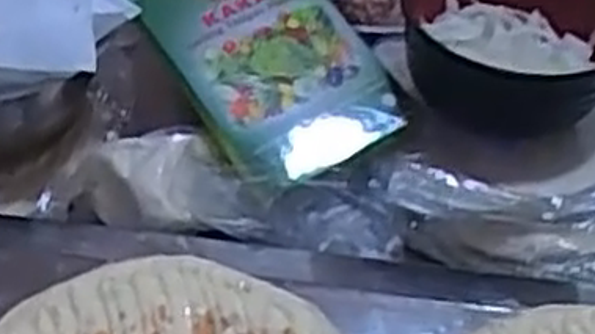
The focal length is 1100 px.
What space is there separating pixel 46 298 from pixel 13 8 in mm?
217

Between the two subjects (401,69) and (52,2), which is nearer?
(52,2)

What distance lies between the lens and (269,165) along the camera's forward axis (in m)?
0.67

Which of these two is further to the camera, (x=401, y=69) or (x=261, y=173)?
(x=401, y=69)

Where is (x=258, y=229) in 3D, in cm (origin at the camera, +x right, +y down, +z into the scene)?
(-2.4, 3.8, 65.9)

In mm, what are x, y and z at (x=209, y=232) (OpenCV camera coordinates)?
(-53, 40, 663)

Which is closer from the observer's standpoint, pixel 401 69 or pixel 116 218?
pixel 116 218

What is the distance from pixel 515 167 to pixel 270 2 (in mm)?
190

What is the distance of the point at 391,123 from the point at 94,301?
239mm

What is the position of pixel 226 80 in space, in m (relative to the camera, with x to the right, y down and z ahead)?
(-0.045, -0.055, 0.704)

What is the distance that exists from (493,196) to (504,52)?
10.5cm

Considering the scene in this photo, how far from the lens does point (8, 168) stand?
72.6 centimetres

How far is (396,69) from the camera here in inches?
30.45

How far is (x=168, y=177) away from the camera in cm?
68.2

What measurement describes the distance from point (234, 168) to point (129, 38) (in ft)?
0.76

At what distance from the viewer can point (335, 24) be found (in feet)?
2.38

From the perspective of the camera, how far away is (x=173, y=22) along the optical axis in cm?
72.8

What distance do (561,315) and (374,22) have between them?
1.075ft

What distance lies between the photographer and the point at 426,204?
0.69 metres

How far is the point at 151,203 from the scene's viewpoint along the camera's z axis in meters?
0.68

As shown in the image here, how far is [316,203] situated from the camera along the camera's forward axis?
679mm
